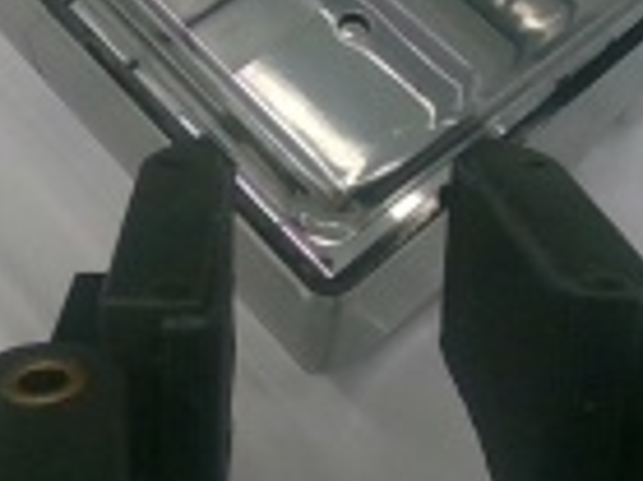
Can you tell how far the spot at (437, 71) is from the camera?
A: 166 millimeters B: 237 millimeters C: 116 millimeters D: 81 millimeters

A

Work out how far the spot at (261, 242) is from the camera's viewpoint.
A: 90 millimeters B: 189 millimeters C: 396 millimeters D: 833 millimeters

A

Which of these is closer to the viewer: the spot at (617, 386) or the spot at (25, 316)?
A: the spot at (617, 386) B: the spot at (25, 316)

A

